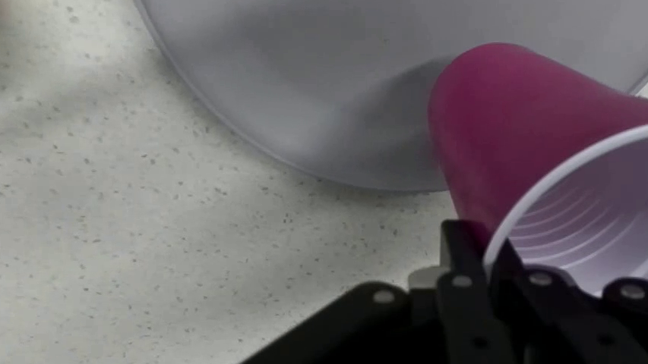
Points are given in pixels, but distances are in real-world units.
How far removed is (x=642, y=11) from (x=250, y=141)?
0.202m

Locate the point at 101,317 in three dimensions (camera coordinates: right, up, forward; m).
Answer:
(-0.138, -0.085, 0.358)

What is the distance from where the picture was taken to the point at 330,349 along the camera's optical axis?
10.1cm

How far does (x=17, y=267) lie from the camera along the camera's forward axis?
33.1 cm

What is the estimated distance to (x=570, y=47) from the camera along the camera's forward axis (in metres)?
0.272

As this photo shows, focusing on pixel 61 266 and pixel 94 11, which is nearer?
pixel 94 11

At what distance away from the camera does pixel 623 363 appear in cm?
8.5

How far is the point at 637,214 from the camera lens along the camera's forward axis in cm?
18.4

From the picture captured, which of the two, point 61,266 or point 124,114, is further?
point 61,266

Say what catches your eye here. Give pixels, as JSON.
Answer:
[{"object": "cup", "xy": [525, 113]}]

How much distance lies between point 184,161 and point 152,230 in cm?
5.1

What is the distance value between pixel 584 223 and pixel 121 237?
246mm

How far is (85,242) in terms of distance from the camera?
325 millimetres

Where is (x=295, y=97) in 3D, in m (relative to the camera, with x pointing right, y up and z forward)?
(-0.014, 0.042, 0.279)

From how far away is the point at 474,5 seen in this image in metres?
0.259

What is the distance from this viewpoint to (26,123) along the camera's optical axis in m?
0.283

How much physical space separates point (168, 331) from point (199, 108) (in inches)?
6.44

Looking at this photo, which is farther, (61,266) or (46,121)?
(61,266)
